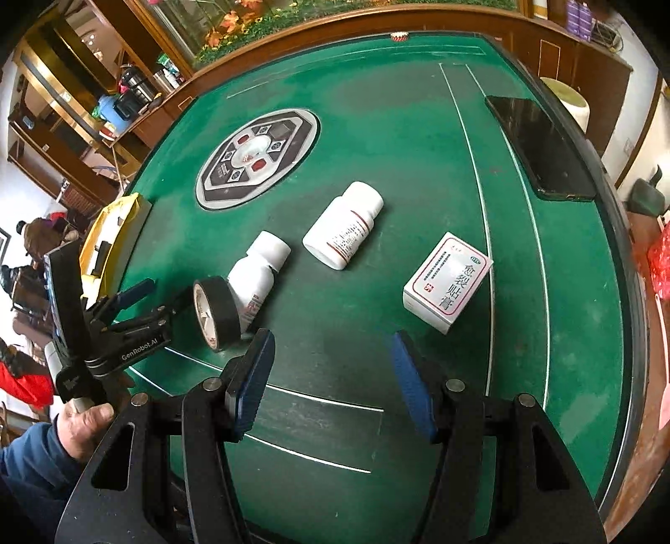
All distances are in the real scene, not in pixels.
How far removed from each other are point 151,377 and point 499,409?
29.6 centimetres

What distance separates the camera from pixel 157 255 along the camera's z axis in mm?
286

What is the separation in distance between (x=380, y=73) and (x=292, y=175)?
24.1cm

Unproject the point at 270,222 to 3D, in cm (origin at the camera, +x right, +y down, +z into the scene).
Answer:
(-5.7, -4.8, 23.4)

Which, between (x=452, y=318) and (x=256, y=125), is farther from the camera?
(x=256, y=125)

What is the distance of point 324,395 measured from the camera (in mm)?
158

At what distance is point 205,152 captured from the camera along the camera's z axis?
35.5 centimetres

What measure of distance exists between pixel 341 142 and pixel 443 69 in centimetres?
22.9

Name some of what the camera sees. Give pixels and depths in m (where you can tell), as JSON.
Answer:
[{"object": "bigger white bottle", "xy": [344, 226], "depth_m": 0.167}, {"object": "black phone", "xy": [540, 147]}, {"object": "small white bottle", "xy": [258, 278], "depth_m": 0.182}]

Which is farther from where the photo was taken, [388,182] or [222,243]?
[222,243]

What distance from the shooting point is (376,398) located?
5.80 inches

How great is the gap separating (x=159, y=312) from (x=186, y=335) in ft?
0.15

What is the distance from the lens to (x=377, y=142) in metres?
0.24

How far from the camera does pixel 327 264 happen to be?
0.19m

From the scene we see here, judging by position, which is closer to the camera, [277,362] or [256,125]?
[277,362]

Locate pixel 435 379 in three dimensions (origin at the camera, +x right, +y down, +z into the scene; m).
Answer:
(0.035, 0.036, 0.079)

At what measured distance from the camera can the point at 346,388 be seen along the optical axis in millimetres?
156

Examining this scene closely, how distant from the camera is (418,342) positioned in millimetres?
153
